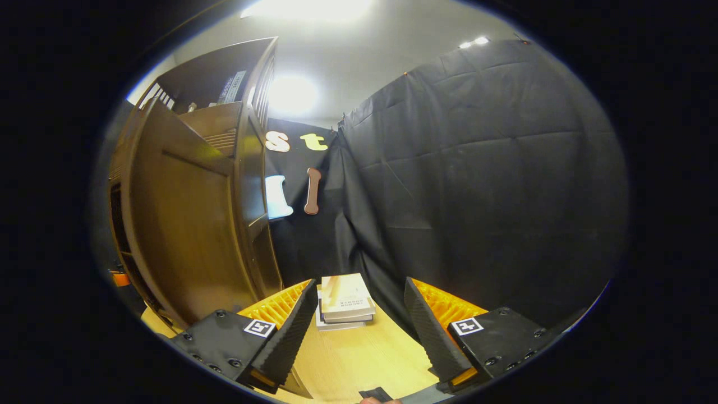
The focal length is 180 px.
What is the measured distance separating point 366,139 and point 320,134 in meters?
0.568

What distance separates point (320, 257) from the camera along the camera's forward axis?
1088 mm

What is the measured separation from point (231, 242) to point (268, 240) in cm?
34.3

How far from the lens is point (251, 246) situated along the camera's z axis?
0.321m

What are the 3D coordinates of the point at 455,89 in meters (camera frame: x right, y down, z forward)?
(0.405, -0.567, 0.536)

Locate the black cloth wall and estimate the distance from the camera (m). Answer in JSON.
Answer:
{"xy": [482, 185], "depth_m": 0.530}

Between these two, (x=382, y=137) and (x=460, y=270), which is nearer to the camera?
(x=460, y=270)

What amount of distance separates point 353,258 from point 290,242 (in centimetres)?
57.5

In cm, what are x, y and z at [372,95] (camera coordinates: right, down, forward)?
(8.4, -87.4, 103.0)

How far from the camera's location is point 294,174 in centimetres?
102.3

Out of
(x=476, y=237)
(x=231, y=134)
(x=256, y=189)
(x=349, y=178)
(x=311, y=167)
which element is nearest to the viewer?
(x=231, y=134)

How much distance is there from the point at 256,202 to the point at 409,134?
0.742 meters

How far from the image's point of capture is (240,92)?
348mm

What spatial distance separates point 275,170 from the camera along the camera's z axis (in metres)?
0.944

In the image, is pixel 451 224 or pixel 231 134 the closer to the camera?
pixel 231 134

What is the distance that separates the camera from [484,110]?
0.462 m

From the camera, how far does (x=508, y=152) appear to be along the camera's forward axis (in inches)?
16.88

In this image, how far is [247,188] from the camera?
0.349 m
